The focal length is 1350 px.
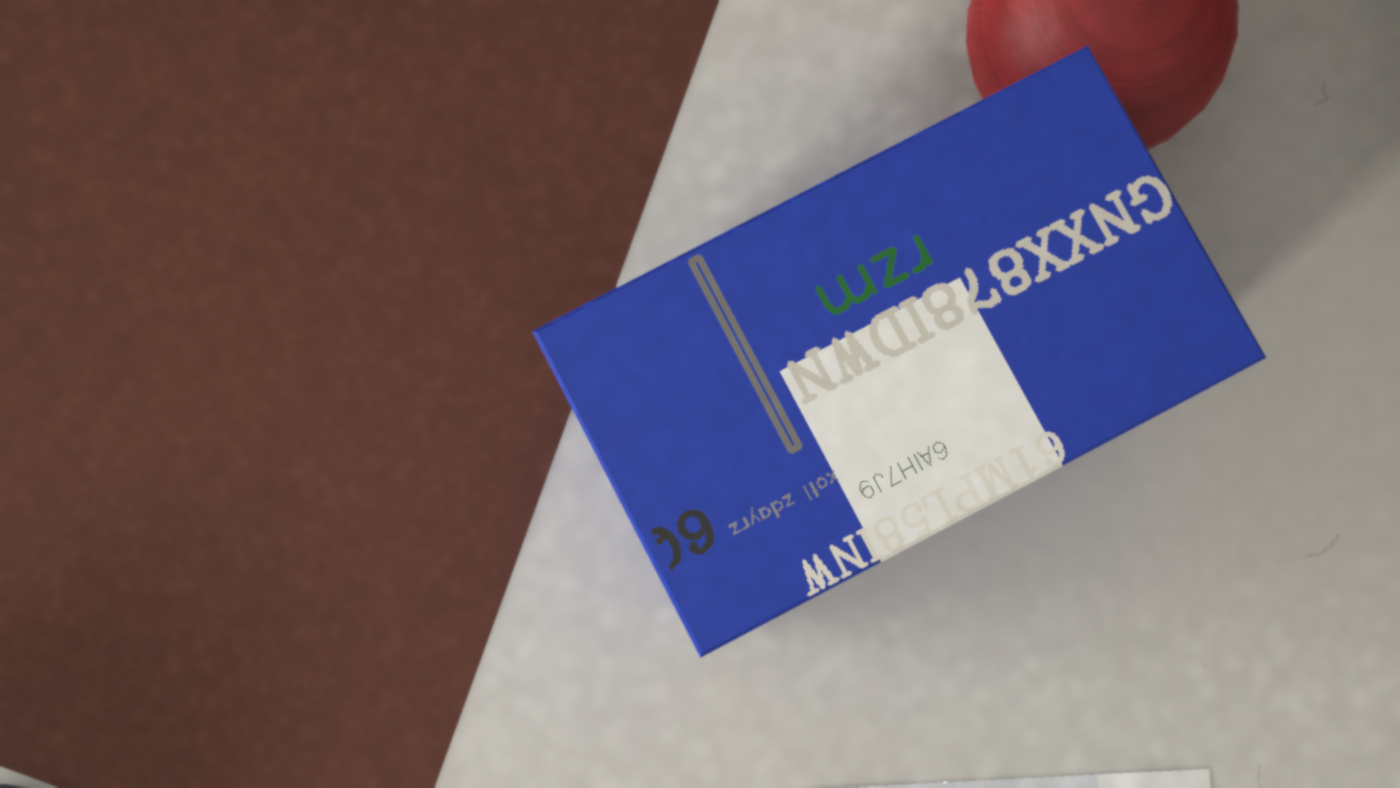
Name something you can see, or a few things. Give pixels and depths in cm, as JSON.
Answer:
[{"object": "box", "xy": [896, 349], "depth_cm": 25.9}]

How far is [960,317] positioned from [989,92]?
87 millimetres

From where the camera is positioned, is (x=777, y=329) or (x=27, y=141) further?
(x=27, y=141)

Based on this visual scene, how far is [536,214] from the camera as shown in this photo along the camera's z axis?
350mm

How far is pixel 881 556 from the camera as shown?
0.26m

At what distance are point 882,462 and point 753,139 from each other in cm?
12.6

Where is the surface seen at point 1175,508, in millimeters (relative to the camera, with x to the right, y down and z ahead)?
(120, 29, 342)

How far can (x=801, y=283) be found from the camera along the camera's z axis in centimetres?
26.0

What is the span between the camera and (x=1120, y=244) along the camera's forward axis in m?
0.26

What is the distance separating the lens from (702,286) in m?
0.26

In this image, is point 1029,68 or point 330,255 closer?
point 1029,68

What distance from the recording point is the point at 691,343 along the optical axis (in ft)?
0.85

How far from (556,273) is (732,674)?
4.39 inches

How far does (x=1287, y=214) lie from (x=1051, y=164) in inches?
4.76

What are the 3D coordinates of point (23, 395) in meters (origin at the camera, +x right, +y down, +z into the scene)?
(-0.173, 0.000, 0.346)

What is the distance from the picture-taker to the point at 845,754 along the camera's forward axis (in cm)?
33.6

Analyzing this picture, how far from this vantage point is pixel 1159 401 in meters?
0.26

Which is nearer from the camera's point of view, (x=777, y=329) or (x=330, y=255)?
(x=777, y=329)
